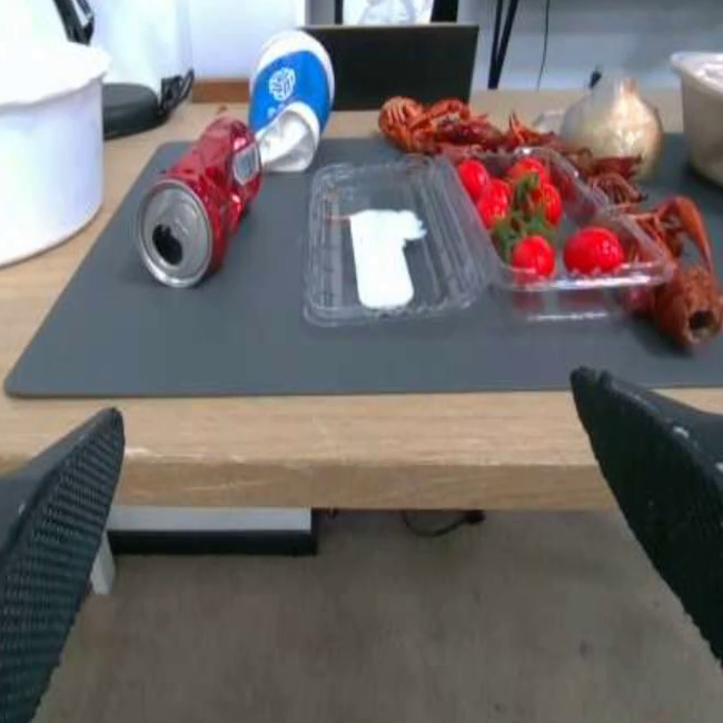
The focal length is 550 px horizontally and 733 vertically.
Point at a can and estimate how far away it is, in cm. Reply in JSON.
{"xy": [189, 213], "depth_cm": 34.5}
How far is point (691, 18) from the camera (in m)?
2.626
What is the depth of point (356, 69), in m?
0.699
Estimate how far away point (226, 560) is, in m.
1.205
